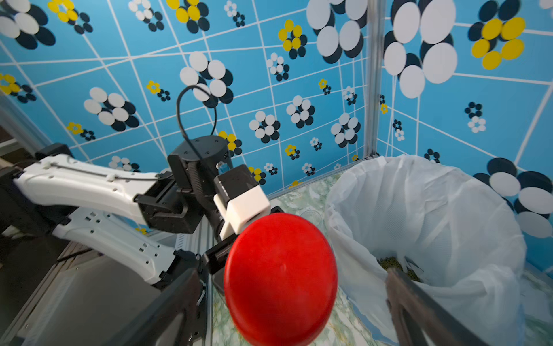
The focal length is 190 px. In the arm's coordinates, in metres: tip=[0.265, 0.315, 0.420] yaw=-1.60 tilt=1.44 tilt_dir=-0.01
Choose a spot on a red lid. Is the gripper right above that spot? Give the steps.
Red lid: at (281, 273)
Where the gripper would land: (289, 283)
Offset right in the picture ~ -0.004 m
Offset up in the picture ~ 0.005 m
Picture right, in the arm's axes = (cos(yaw), sin(yaw)) = (cos(-1.60), sin(-1.60)) = (-0.029, -1.000)
Picture up, in the arm's axes = (-sin(yaw), cos(yaw)) = (1.000, -0.029)
Move = offset right * picture right + offset up * picture up = -0.004 * (-0.029, -1.000) + 0.005 * (1.000, -0.029) = (0.005, 0.004) m
Target = tip + move = (0.265, 0.315) + (0.005, 0.004) = (0.270, 0.319) m
Distance to move = sqrt(0.005**2 + 0.004**2) = 0.006 m
Lined up (within 0.02 m)? 0.006 < 0.02, so yes
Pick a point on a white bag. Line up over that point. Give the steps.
White bag: at (407, 208)
Where the gripper would land: (289, 283)
Offset right in the picture ~ 0.212 m
Offset up in the picture ~ 0.233 m
Picture right, in the arm's axes = (cos(yaw), sin(yaw)) = (cos(-1.60), sin(-1.60)) = (-0.029, -1.000)
Picture up, in the arm's axes = (-sin(yaw), cos(yaw)) = (1.000, -0.029)
Move = offset right * picture right + offset up * picture up = 0.212 * (-0.029, -1.000) + 0.233 * (1.000, -0.029) = (0.227, -0.219) m
Target = tip + move = (0.265, 0.315) + (0.227, -0.219) = (0.492, 0.096) m
Distance to move = sqrt(0.227**2 + (-0.219)**2) = 0.315 m
Lined up before the move (within 0.02 m)? 0.315 >= 0.02, so no
